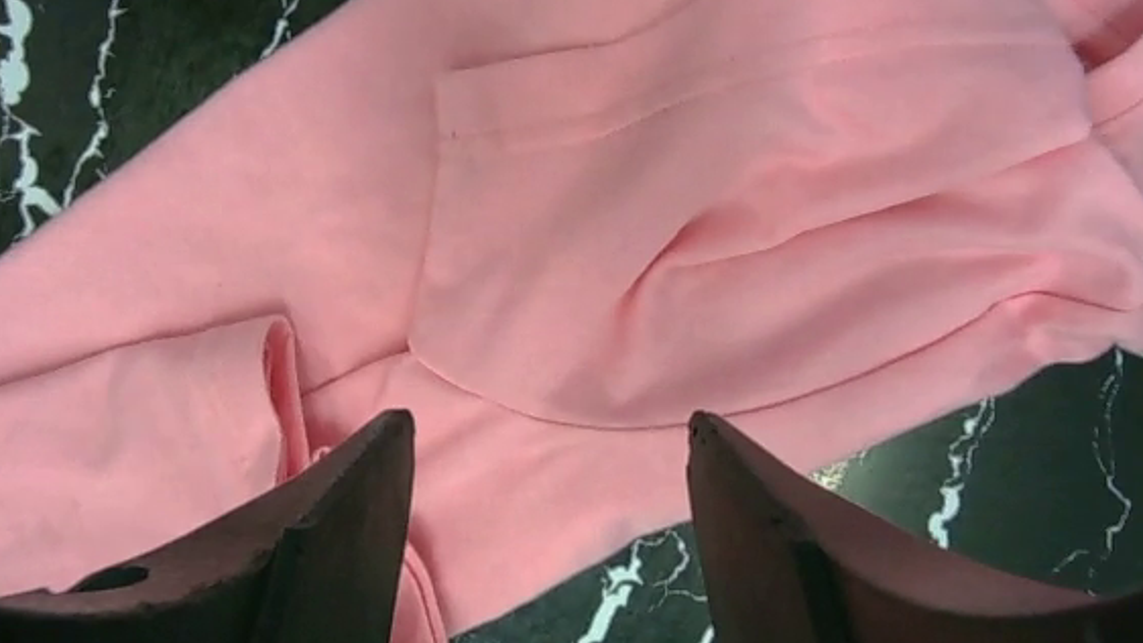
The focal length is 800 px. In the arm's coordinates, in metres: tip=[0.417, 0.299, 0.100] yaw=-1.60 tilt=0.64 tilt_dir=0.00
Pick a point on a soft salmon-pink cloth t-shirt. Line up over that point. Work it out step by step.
Soft salmon-pink cloth t-shirt: at (775, 131)
Spot straight below the gripper: (554, 341)
Gap right in the picture: about 0.058 m
Gap up in the picture: about 0.055 m
Picture right, in the arm's axes = (cos(yaw), sin(yaw)) = (cos(-1.60), sin(-1.60)) = (-0.029, -1.000)
Picture up, in the arm's axes = (-sin(yaw), cos(yaw)) = (1.000, -0.029)
Move = gap right * picture right + gap up * picture up = 0.058 * (-0.029, -1.000) + 0.055 * (1.000, -0.029) = (0.053, -0.060) m
New position = tip + move = (0.417, 0.299) + (0.053, -0.060) = (0.470, 0.239) m
Length of the move = sqrt(0.053^2 + (-0.060)^2) = 0.080 m
Lined up before the move (within 0.02 m)? 0.080 >= 0.02, so no
